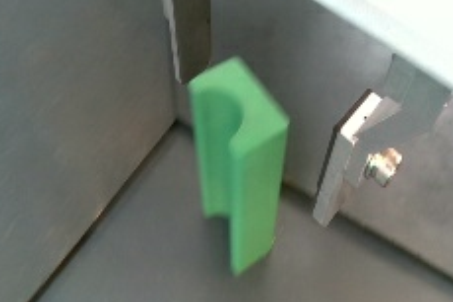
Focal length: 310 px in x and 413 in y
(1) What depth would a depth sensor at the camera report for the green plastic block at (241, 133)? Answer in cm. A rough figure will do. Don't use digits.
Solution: Seventeen centimetres.
